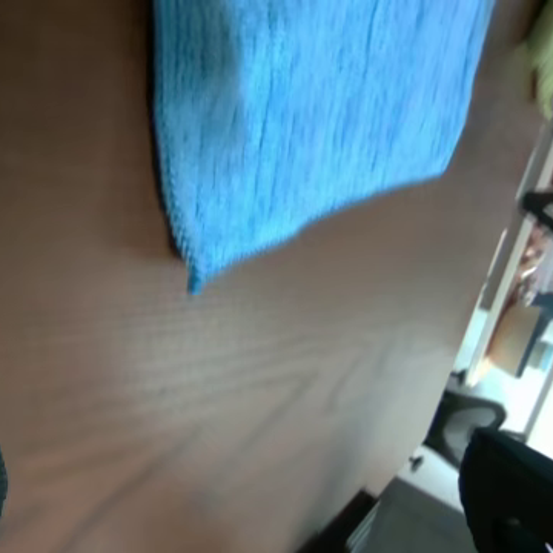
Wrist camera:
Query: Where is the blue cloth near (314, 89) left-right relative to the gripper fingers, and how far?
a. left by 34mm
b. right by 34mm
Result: b.
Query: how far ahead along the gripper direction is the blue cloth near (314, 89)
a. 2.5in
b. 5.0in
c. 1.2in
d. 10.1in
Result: b.
